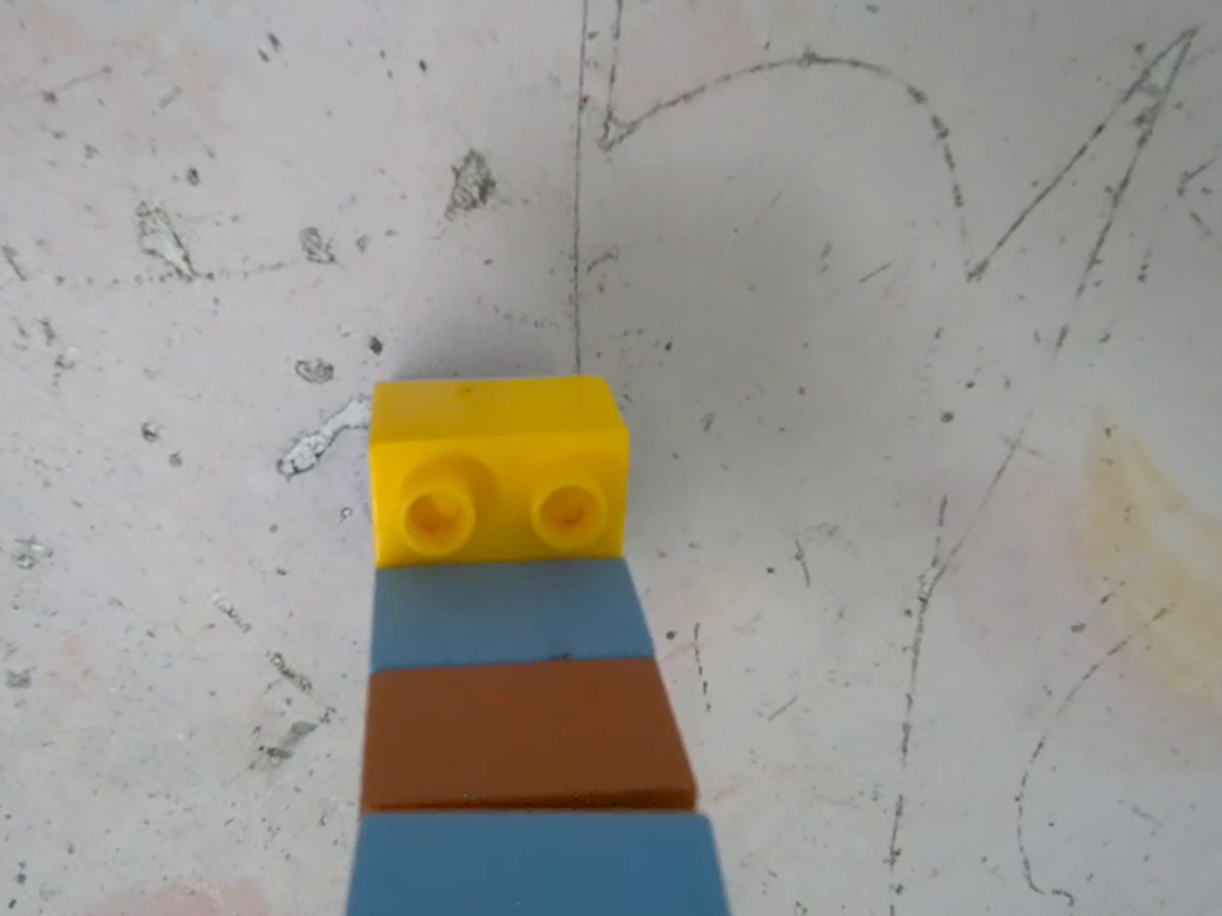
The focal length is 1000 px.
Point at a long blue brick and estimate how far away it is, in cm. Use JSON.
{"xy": [499, 613], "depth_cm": 11.8}
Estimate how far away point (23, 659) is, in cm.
19.1
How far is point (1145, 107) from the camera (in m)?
0.172
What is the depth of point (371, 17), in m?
0.154
